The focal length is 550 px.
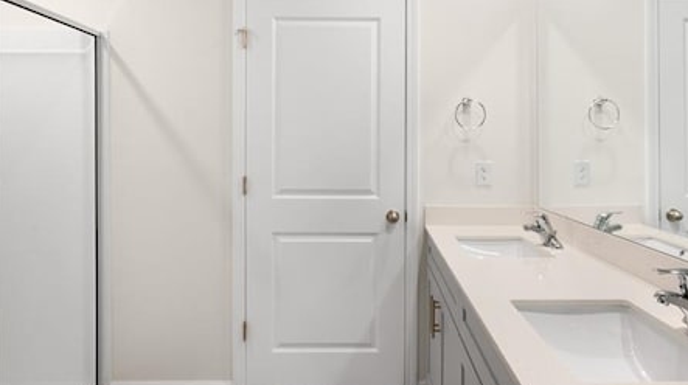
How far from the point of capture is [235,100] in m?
2.79

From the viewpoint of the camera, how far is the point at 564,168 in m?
2.36

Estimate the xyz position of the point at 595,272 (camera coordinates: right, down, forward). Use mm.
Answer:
(821, 261, 1743)

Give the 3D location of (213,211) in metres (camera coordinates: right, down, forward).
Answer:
(-0.65, 0.10, 2.84)

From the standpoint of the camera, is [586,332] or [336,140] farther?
[336,140]

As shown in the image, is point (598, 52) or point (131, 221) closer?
point (598, 52)

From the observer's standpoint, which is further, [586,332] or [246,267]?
[246,267]

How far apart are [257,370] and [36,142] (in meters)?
1.46

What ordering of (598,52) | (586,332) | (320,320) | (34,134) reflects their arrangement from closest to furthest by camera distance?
1. (586,332)
2. (598,52)
3. (34,134)
4. (320,320)

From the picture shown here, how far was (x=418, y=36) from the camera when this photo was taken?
2.75m

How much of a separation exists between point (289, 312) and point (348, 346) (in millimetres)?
347

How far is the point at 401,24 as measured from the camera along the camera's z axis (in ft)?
9.03

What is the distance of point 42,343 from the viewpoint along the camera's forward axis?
2.45 meters

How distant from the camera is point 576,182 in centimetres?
222

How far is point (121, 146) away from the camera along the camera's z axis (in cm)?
286

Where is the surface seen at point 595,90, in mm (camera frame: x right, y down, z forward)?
(964, -390, 2045)

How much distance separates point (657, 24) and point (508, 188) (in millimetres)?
1388

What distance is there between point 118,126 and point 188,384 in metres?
1.35

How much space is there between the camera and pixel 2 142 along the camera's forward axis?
7.07ft

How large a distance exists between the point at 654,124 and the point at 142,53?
7.76 feet

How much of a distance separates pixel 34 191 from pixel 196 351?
108 cm

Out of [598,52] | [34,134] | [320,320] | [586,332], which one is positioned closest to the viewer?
[586,332]

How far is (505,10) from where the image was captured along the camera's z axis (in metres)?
2.75
